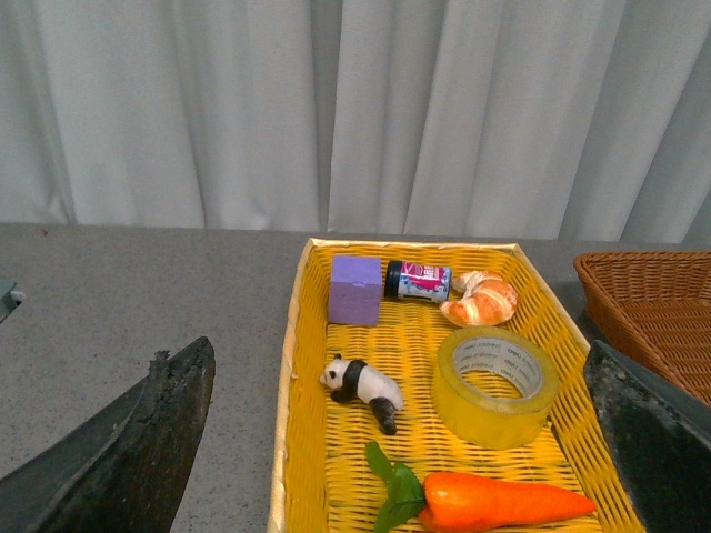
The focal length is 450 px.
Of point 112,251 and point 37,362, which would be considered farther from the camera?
point 112,251

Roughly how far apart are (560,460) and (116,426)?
41.3 centimetres

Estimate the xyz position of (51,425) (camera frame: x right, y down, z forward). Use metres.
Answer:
(-0.273, 0.137, 0.395)

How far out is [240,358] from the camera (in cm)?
47.6

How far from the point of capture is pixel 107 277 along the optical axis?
588mm

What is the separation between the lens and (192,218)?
2.302 ft

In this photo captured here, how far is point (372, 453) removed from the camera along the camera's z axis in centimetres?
36.1

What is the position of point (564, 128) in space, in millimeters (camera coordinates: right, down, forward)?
(307, -212, 644)

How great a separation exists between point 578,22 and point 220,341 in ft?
1.973

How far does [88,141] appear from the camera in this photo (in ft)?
2.064

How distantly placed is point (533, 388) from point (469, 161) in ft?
1.211

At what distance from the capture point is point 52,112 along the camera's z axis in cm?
61.8

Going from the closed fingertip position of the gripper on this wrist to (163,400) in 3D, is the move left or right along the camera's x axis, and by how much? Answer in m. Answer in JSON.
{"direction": "left", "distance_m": 0.043}

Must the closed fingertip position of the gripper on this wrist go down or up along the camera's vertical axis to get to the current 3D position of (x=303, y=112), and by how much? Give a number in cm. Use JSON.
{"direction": "up", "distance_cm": 24.2}

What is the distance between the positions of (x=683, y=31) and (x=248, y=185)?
638mm

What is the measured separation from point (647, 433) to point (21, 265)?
72.6cm

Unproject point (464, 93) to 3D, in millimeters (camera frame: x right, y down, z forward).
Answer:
(149, -243, 598)

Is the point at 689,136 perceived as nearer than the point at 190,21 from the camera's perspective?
No

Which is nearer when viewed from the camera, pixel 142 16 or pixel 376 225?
pixel 142 16

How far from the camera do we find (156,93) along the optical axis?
0.592 m

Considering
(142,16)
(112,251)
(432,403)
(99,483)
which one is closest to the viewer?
(99,483)

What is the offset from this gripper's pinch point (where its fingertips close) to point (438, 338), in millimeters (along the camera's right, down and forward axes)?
(86, 56, 411)

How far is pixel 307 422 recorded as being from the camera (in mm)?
364

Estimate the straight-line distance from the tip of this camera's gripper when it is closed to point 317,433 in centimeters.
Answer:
29.9

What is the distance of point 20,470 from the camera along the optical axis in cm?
6.2

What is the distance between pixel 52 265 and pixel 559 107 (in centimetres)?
74.0

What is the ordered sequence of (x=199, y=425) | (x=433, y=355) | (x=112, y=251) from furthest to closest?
1. (x=112, y=251)
2. (x=433, y=355)
3. (x=199, y=425)
